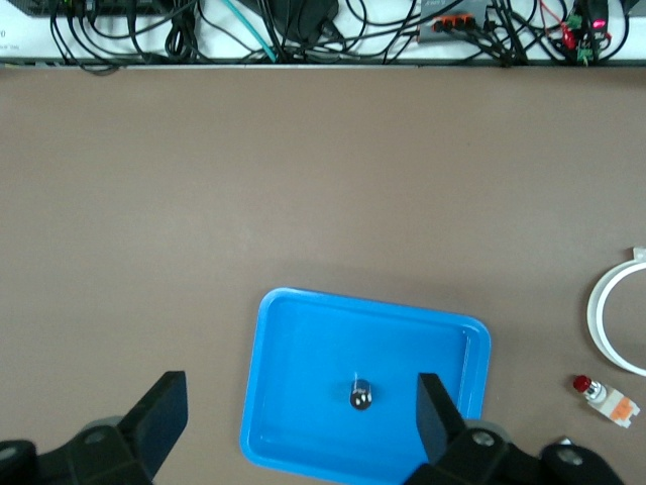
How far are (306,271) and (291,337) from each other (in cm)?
10.4

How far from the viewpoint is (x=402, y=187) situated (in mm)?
592

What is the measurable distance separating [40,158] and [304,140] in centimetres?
44.0

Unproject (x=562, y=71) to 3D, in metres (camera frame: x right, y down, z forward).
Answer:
(0.354, -0.263, 0.580)

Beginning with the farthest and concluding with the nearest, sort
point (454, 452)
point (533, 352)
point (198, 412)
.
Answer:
point (198, 412)
point (533, 352)
point (454, 452)

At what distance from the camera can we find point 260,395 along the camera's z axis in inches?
23.19

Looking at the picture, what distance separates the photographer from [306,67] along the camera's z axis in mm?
612

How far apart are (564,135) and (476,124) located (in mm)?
129

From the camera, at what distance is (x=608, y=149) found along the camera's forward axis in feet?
1.872

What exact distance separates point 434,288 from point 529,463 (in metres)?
0.493

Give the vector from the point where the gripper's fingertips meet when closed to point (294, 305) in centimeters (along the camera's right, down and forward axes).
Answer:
(-3.8, 2.7, 43.1)

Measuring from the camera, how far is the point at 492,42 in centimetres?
57.3

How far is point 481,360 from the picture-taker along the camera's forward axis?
54.3 cm

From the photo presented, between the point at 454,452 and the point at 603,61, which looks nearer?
the point at 454,452

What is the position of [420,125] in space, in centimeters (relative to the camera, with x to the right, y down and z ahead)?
(14.3, -18.4, 59.4)

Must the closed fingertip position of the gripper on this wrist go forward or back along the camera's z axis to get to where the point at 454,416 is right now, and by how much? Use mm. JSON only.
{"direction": "back", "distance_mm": 47}

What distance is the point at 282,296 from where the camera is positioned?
576mm

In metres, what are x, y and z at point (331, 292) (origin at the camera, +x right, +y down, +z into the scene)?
(0.008, 0.069, 0.595)

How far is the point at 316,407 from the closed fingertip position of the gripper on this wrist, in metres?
0.462

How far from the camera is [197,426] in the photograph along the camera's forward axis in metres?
0.605

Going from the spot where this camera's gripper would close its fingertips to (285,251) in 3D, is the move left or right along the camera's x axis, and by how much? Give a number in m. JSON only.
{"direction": "left", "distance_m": 0.053}

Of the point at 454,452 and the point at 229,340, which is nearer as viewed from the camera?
the point at 454,452

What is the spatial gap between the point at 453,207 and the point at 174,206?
43.4cm

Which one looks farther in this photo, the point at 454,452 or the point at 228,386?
the point at 228,386

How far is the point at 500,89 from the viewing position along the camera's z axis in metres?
0.586

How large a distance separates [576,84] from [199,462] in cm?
81.1

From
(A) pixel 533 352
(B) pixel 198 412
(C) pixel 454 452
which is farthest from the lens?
(B) pixel 198 412
